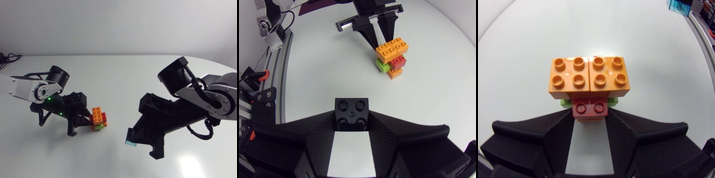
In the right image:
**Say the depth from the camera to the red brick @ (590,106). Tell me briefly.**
4.0 inches or so.

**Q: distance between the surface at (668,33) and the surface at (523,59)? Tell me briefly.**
Straight line: 13.5 inches.

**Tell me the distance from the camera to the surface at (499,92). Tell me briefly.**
6.6 inches, roughly.

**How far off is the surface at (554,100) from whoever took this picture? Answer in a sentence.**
It's 6.3 inches away.

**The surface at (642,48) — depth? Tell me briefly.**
About 7.5 inches from the camera.

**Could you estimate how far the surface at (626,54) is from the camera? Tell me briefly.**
Estimated at 7.3 inches.

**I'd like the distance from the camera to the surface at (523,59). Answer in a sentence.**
It's about 7.6 inches away.

